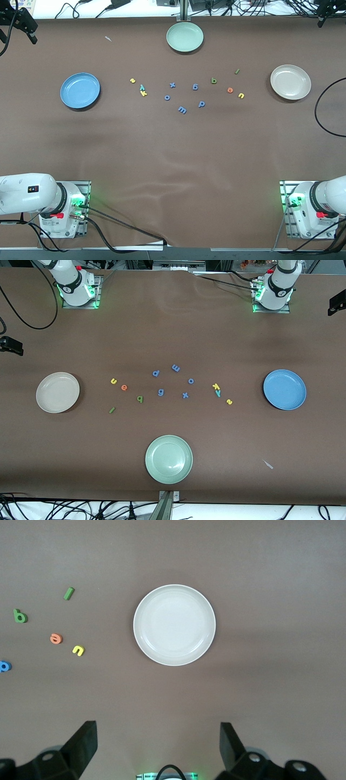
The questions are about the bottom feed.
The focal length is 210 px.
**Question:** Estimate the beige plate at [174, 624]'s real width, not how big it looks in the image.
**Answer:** Something like 0.198 meters.

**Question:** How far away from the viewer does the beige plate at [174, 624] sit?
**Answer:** It's about 0.520 meters away.

